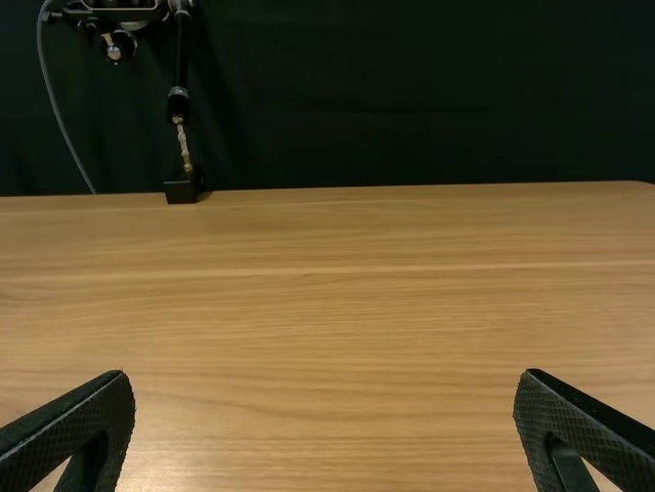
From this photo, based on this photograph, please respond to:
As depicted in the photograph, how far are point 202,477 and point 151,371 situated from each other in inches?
4.06

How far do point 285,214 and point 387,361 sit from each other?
28.8cm

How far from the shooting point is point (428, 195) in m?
0.58

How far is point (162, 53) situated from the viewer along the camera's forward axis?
624 millimetres

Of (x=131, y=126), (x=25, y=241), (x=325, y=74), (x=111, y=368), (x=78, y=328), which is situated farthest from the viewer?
(x=131, y=126)

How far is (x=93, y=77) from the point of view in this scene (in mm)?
649

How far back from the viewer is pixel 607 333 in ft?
1.06

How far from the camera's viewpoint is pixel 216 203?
58.3cm

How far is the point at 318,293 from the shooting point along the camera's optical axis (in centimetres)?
38.7

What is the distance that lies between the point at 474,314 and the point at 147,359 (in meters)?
0.28

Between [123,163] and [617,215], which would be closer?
[617,215]

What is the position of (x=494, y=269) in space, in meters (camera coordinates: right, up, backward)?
(0.181, -0.022, -0.412)

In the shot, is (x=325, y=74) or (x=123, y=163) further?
(x=123, y=163)

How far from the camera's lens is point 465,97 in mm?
644

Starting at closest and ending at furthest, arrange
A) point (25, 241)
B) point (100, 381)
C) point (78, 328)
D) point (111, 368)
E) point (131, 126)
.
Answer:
point (100, 381)
point (111, 368)
point (78, 328)
point (25, 241)
point (131, 126)

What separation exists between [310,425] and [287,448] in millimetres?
21

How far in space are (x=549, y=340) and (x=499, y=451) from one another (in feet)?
0.40

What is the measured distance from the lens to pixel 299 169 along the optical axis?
0.72m

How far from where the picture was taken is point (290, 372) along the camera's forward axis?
0.30m

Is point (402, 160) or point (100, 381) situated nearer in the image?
point (100, 381)

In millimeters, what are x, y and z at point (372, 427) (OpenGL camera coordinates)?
(33, -118, -259)

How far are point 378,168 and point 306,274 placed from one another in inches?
14.02

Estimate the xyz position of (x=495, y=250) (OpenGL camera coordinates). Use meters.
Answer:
(0.195, -0.003, -0.443)
